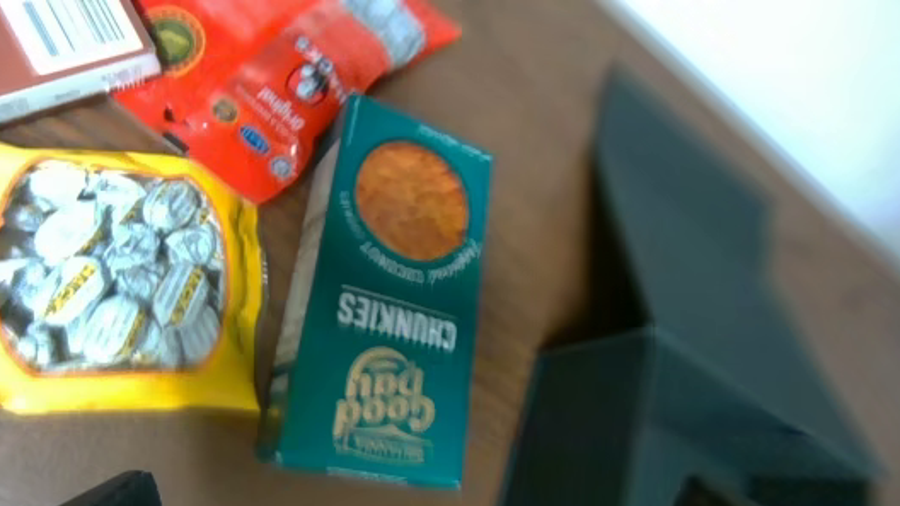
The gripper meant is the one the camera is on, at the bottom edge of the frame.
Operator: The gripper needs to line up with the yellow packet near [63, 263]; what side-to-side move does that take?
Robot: left by 0.122 m
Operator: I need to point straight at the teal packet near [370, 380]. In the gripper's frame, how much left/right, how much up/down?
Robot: left by 0.016 m, then down by 0.052 m
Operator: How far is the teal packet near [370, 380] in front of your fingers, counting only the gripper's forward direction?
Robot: approx. 0.115 m
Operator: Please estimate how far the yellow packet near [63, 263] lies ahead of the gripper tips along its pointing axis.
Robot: approx. 0.109 m
